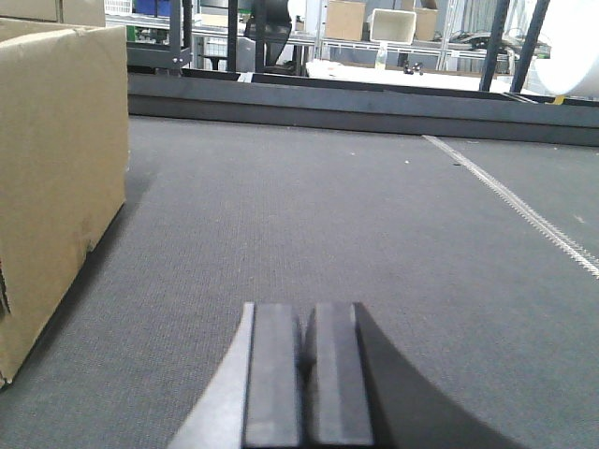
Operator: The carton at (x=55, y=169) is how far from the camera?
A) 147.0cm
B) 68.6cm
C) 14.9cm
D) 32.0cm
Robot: D) 32.0cm
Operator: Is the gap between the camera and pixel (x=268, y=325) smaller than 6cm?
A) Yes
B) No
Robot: B) No
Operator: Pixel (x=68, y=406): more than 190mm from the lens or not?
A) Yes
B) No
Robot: A) Yes
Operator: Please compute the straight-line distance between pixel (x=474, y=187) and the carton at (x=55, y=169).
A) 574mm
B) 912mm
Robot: A) 574mm
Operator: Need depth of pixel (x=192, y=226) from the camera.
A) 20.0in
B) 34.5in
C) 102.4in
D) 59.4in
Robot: A) 20.0in
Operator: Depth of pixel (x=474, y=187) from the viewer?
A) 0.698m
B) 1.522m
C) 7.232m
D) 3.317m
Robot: A) 0.698m
